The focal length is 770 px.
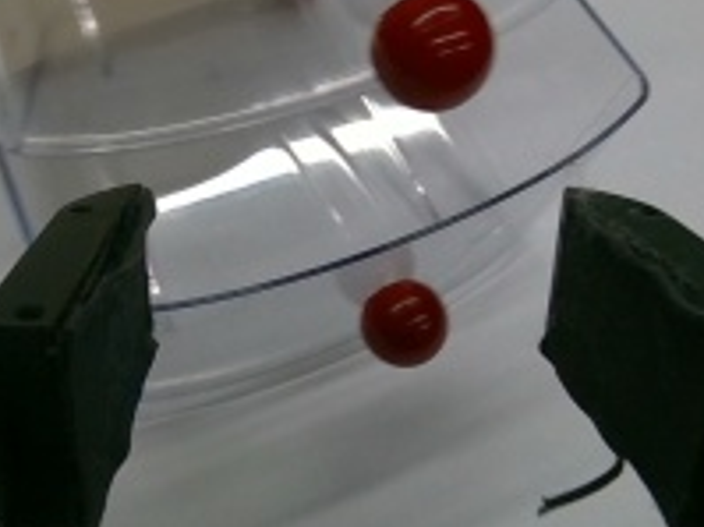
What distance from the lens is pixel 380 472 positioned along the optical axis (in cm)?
17.1

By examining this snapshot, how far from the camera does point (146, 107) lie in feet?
0.74

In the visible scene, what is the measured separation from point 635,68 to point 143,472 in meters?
0.20

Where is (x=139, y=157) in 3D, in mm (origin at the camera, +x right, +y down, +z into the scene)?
(-61, -30, 215)

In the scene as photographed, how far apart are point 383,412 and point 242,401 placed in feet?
0.11

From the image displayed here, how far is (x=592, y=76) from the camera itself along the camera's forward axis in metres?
0.25

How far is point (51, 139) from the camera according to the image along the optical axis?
8.47 inches

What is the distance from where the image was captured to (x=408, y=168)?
8.73 inches

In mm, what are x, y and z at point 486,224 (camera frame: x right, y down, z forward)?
(36, -11, 213)

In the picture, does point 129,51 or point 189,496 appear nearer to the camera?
point 189,496

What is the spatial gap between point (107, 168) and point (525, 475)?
13.5 cm

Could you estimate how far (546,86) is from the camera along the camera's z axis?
247 mm

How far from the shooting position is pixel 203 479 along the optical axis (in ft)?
0.55

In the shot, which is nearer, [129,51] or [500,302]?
[500,302]

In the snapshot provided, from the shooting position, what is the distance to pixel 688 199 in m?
0.23

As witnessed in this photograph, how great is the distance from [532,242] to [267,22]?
0.376ft

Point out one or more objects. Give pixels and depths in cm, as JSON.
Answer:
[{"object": "knob", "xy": [405, 323], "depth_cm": 15.1}]

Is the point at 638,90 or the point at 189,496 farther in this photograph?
the point at 638,90
